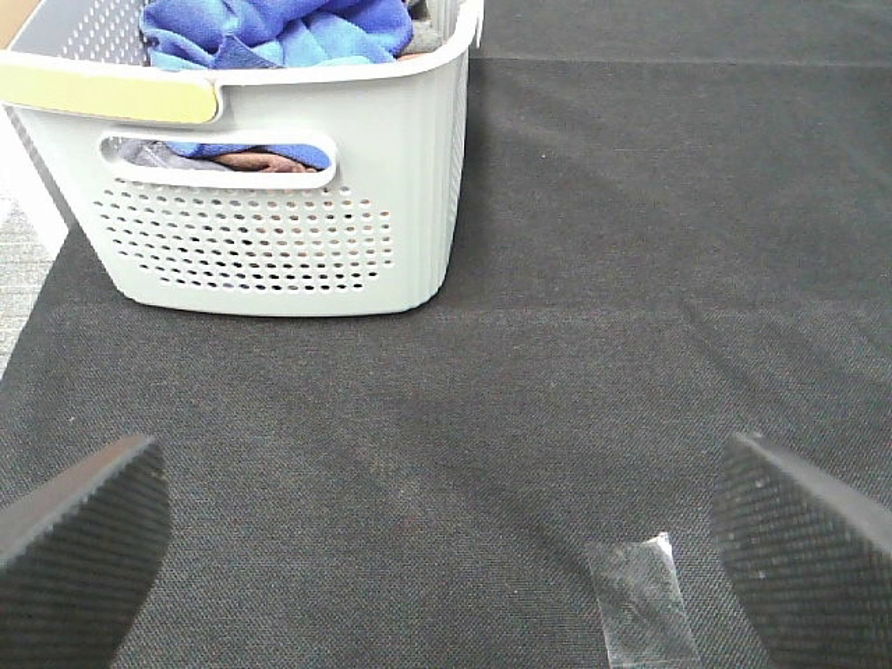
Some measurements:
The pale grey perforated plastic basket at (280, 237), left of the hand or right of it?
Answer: left
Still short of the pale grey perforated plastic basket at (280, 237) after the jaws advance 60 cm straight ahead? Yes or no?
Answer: No
